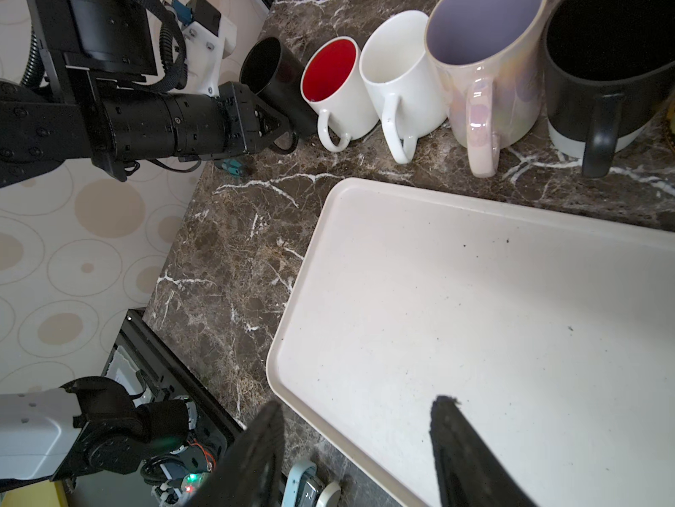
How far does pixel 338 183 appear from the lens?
376mm

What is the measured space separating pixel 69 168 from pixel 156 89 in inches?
14.99

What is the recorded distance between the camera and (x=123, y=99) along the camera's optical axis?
246mm

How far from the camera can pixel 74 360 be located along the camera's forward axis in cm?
58.6

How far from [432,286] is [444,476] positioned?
0.717ft

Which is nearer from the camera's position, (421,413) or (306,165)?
(421,413)

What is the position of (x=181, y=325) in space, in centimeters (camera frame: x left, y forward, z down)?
(27.1, 51.9, 11.8)

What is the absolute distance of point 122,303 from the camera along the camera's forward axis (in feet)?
2.036

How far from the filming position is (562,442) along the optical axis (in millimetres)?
202

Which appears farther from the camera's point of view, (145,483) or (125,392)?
(145,483)

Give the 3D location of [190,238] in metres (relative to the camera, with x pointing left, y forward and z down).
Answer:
(0.283, 0.574, -0.028)

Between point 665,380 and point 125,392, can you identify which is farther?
point 125,392

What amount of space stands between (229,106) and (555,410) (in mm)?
398

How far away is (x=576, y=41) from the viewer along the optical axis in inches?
7.79

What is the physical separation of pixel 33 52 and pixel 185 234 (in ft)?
1.291

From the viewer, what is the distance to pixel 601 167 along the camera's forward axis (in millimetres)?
176

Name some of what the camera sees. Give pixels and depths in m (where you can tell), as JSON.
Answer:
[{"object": "plain black mug", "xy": [267, 70]}, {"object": "red-lined white mug", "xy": [334, 83]}, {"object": "tray", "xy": [479, 285], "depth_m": 0.260}]

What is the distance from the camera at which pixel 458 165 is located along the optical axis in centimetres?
30.4
